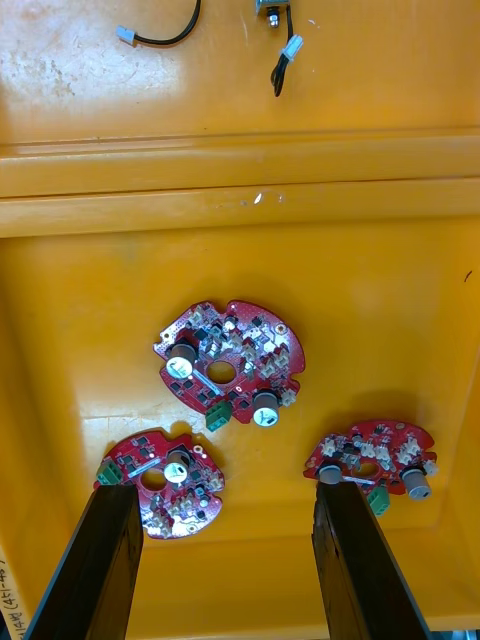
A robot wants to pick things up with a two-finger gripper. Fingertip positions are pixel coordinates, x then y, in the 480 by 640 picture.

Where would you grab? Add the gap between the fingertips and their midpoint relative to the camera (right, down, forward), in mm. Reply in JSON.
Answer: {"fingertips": [[244, 64], [302, 89]], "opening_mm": 28, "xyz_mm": [20, -106, 176]}

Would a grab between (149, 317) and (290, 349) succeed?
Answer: No

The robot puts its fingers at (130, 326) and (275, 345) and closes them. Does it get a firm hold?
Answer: No

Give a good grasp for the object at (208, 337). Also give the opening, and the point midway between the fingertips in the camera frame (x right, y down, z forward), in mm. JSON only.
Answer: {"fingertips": [[156, 381], [256, 286]], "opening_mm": 90, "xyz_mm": [-16, 16, 243]}

